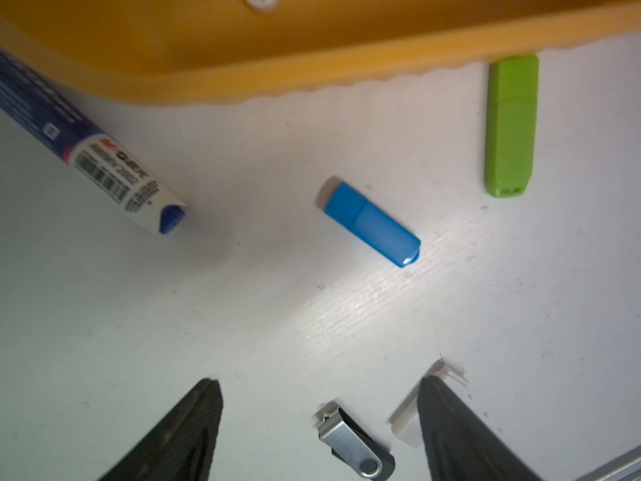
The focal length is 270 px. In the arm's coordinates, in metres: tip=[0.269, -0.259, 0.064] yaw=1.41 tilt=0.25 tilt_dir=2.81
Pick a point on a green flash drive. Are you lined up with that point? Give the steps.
Green flash drive: pixel (510, 125)
Spot straight below the gripper: (319, 311)
Offset right in the picture: about 0.086 m
Offset up in the picture: about 0.090 m
Picture right, in the arm's axes = (cos(yaw), sin(yaw)) = (cos(1.41), sin(1.41)) = (0.160, 0.987)
Picture up, in the arm's axes = (-sin(yaw), cos(yaw)) = (-0.987, 0.160)
Move = offset right * picture right + offset up * picture up = 0.086 * (0.160, 0.987) + 0.090 * (-0.987, 0.160) = (-0.075, 0.099) m
New position = tip + move = (0.269, -0.259) + (-0.075, 0.099) = (0.194, -0.160) m
Distance to move = sqrt((-0.075)^2 + 0.099^2) = 0.124 m
Lined up (within 0.02 m)? 0.124 >= 0.02, so no
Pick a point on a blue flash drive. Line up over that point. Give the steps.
Blue flash drive: pixel (372, 225)
Spot straight below the gripper: (319, 311)
Offset right in the picture: about 0.025 m
Offset up in the picture: about 0.047 m
Picture right, in the arm's axes = (cos(yaw), sin(yaw)) = (cos(1.41), sin(1.41)) = (0.160, 0.987)
Picture up, in the arm's axes = (-sin(yaw), cos(yaw)) = (-0.987, 0.160)
Move = offset right * picture right + offset up * picture up = 0.025 * (0.160, 0.987) + 0.047 * (-0.987, 0.160) = (-0.042, 0.032) m
New position = tip + move = (0.269, -0.259) + (-0.042, 0.032) = (0.227, -0.227) m
Distance to move = sqrt((-0.042)^2 + 0.032^2) = 0.053 m
Lined up already (within 0.02 m)? 0.053 >= 0.02, so no
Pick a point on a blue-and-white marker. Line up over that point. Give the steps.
Blue-and-white marker: pixel (66, 125)
Spot straight below the gripper: (319, 311)
Offset right in the picture: about -0.102 m
Offset up in the picture: about 0.088 m
Picture right, in the arm's axes = (cos(yaw), sin(yaw)) = (cos(1.41), sin(1.41)) = (0.160, 0.987)
Picture up, in the arm's axes = (-sin(yaw), cos(yaw)) = (-0.987, 0.160)
Move = offset right * picture right + offset up * picture up = -0.102 * (0.160, 0.987) + 0.088 * (-0.987, 0.160) = (-0.103, -0.087) m
New position = tip + move = (0.269, -0.259) + (-0.103, -0.087) = (0.166, -0.346) m
Distance to move = sqrt((-0.103)^2 + (-0.087)^2) = 0.135 m
Lined up already (within 0.02 m)? 0.135 >= 0.02, so no
